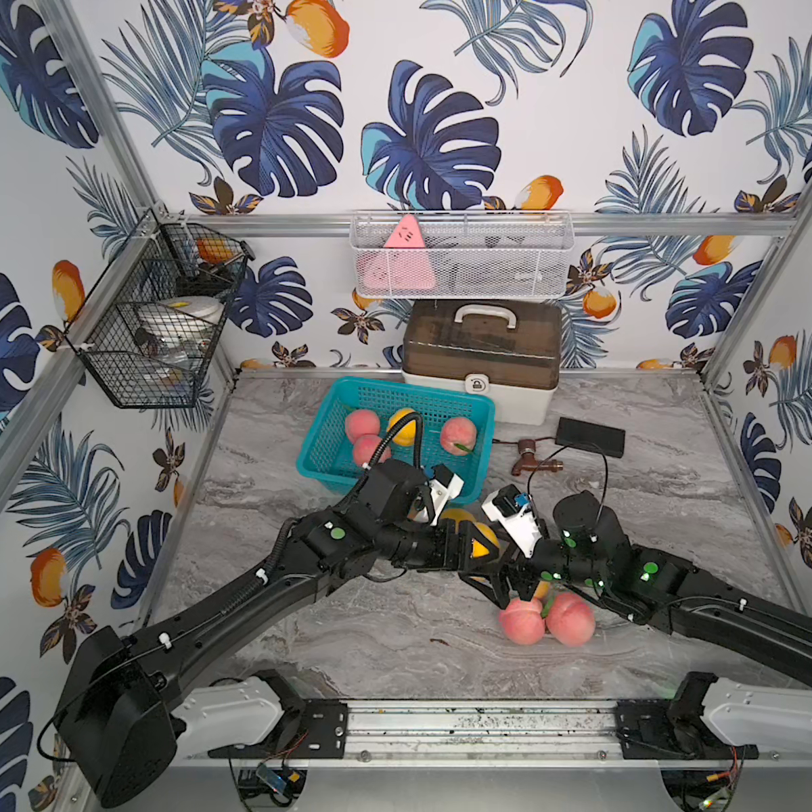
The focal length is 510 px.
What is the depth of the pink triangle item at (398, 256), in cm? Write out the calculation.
Physical size ~ 11.6 cm
Edge pixels: (398, 223), (398, 290)
Apparent size = 290 - 223 = 67 px
Distance = focal length * physical size / apparent size = 510 * 11.6 / 67 = 88.3 cm
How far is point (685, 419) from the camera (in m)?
1.152
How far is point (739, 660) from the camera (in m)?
0.826
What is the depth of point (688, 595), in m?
0.539
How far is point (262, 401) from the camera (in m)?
1.188
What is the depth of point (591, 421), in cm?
114.0
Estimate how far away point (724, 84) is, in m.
0.794
